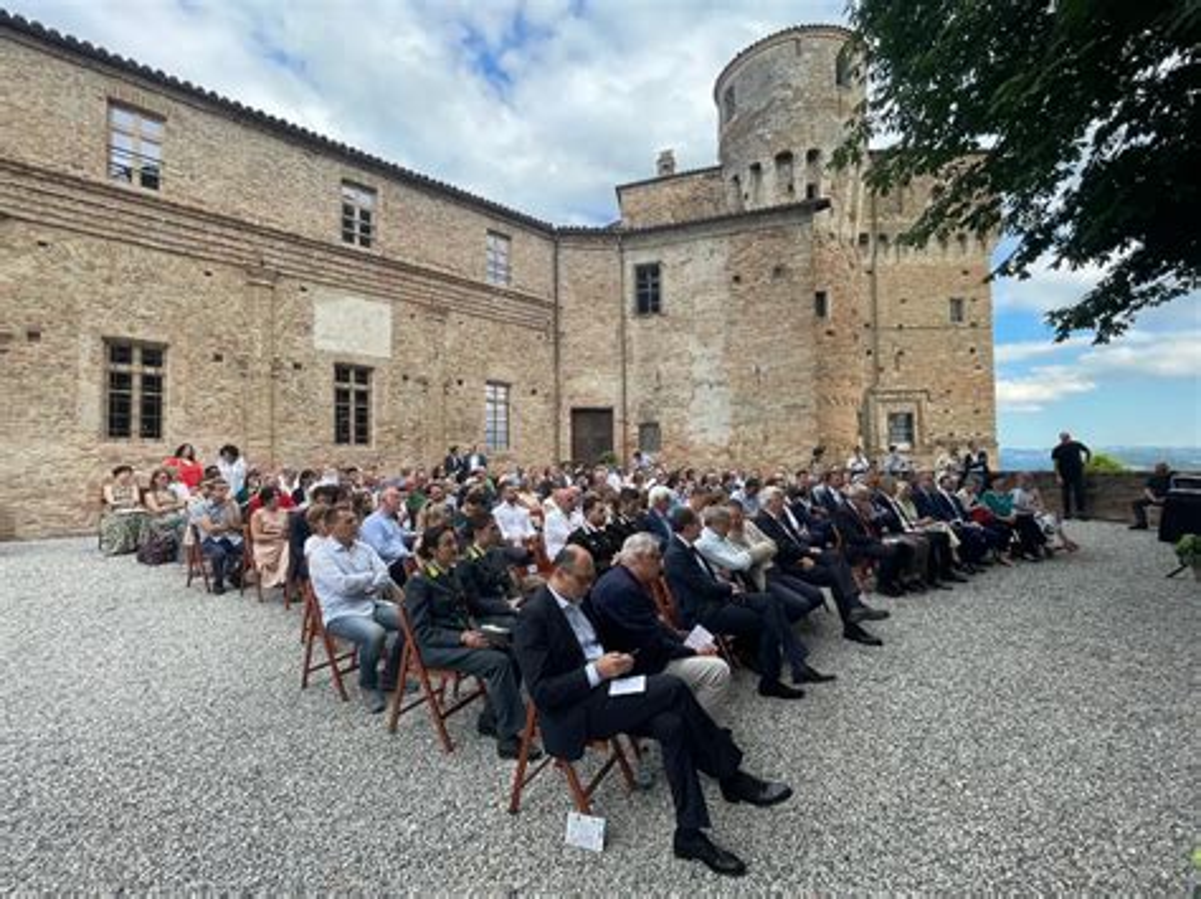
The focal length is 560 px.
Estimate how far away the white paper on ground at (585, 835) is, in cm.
268.9
